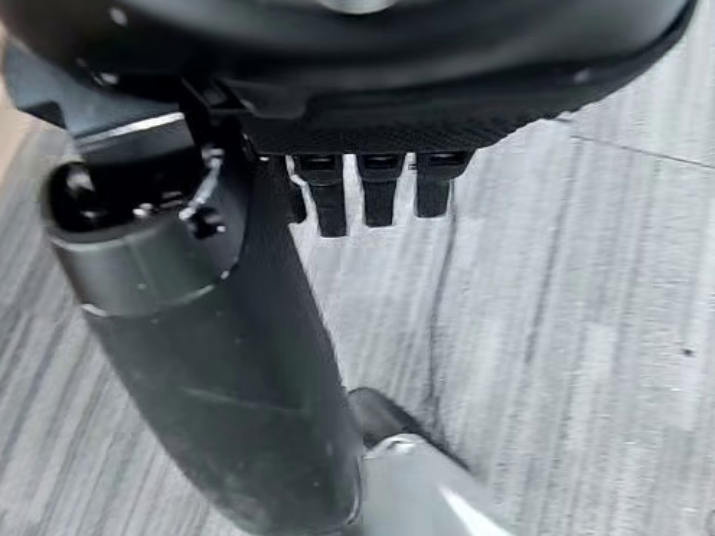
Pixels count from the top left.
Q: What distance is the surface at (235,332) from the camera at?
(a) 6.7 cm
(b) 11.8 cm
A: (a) 6.7 cm
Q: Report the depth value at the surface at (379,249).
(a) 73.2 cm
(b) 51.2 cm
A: (b) 51.2 cm
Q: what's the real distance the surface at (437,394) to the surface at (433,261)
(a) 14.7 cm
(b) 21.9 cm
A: (a) 14.7 cm
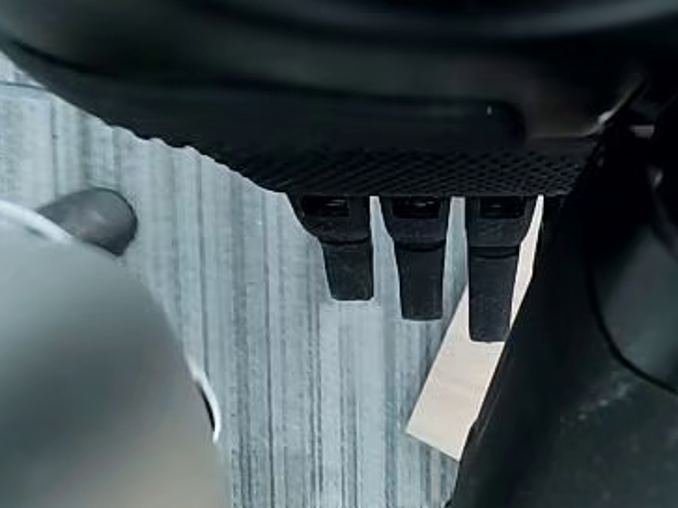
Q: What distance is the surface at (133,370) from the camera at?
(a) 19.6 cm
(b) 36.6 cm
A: (a) 19.6 cm
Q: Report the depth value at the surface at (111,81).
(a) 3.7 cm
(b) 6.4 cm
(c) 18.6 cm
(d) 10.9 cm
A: (b) 6.4 cm
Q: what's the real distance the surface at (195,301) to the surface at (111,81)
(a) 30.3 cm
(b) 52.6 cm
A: (b) 52.6 cm
